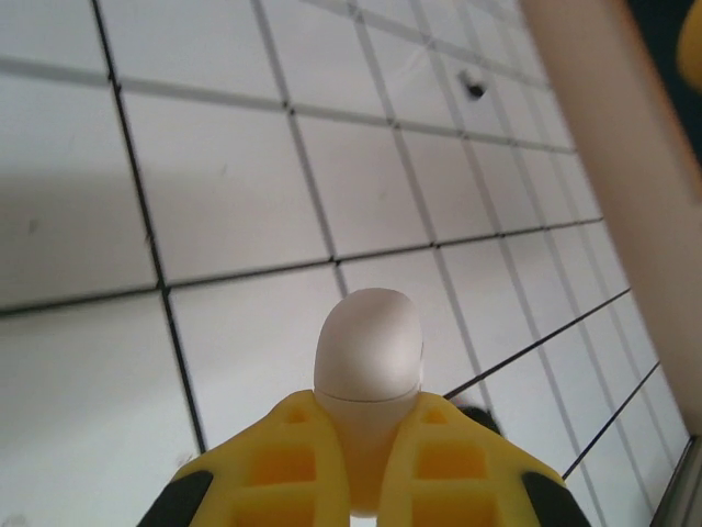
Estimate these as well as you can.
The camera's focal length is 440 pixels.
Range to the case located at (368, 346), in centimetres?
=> 7.9
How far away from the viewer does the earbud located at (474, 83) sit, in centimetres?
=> 44.3
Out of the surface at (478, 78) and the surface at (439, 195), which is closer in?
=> surface at (439, 195)
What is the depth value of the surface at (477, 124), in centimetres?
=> 43.0
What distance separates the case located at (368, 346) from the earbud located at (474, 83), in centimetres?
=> 43.4
